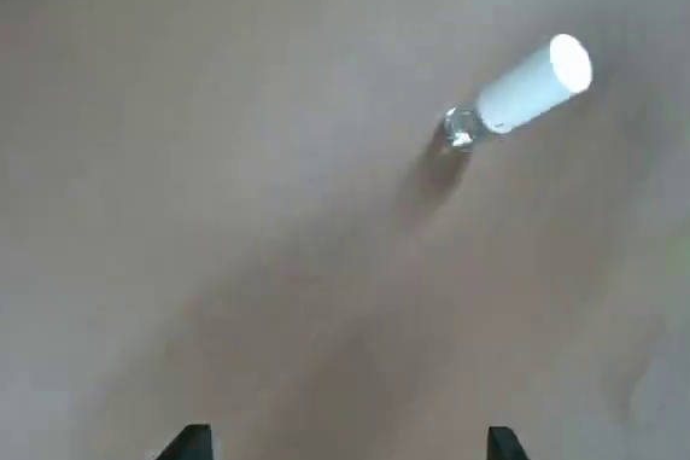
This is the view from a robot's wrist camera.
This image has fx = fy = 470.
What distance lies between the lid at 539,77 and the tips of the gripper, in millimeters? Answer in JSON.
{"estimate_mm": 436}
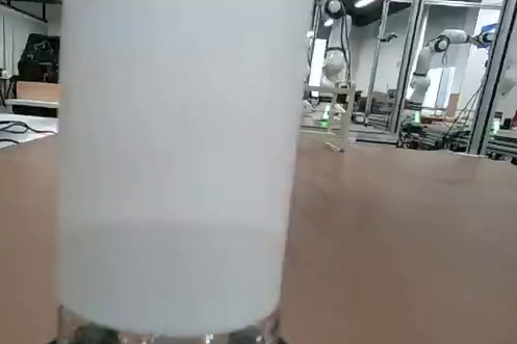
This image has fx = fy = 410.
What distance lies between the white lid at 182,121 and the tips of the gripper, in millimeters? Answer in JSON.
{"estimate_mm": 102}
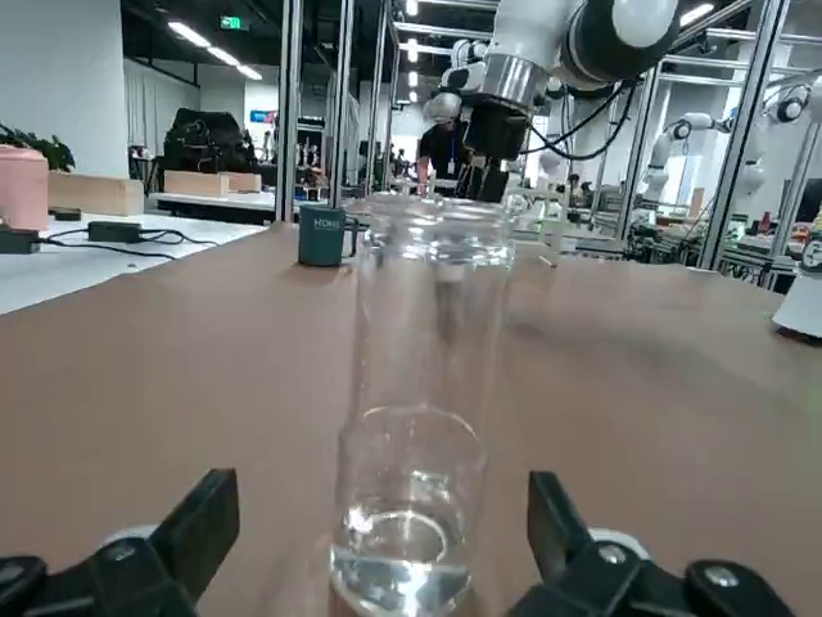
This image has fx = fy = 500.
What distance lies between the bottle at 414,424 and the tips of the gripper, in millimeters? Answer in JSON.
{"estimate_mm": 20}
